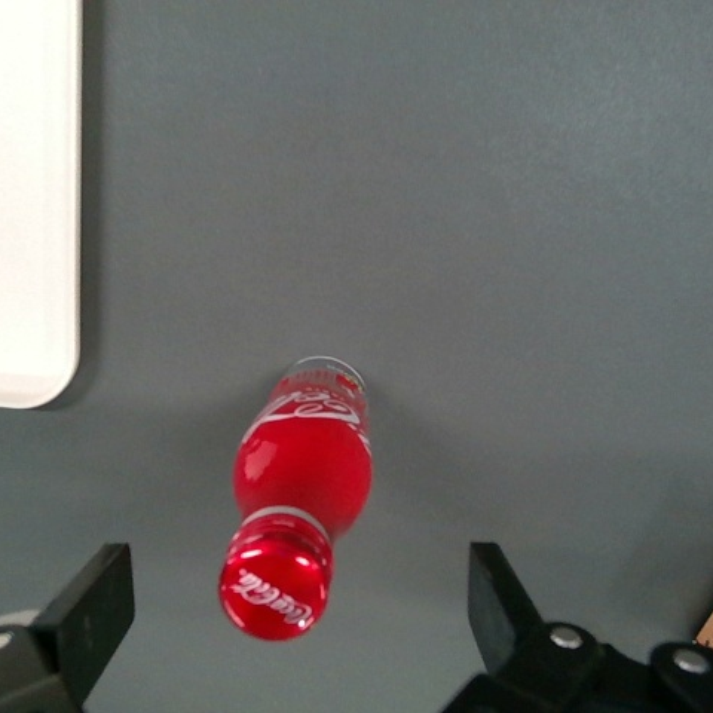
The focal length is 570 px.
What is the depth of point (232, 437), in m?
0.325
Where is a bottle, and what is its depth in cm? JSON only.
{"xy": [302, 464], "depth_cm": 19.4}
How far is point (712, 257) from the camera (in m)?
0.303
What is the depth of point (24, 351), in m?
0.317
